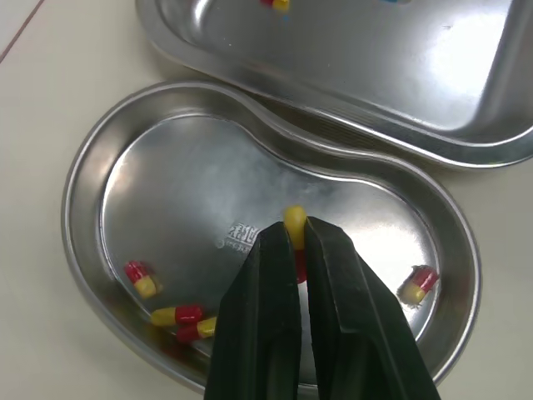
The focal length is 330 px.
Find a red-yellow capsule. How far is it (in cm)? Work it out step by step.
Location: (184, 314)
Opposite edges: (150, 318), (202, 312)
Size in the image = sqrt((202 - 150)^2 + (318 - 312)^2) = 52 px
Real size ≈ 2.2 cm
Depth = focal length * real size / size in the image = 330 * 2.2 / 52 = 14.0 cm
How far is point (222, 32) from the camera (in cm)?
17.8
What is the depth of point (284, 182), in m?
0.154
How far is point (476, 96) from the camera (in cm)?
16.2
